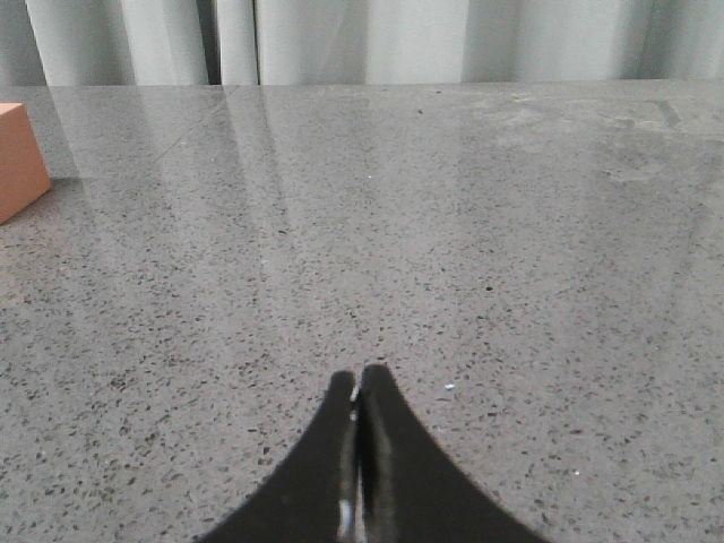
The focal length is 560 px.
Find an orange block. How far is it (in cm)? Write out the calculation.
Location: (24, 174)
Edge pixels: (25, 109), (25, 206)
Size in the image = 206 − 109 = 97 px
Actual size ≈ 6.3 cm
Depth = focal length × actual size ÷ size in the image = 560 × 6.3 ÷ 97 = 36.4 cm
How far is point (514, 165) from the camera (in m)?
0.411
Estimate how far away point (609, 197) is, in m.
0.358
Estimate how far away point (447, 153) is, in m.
0.439
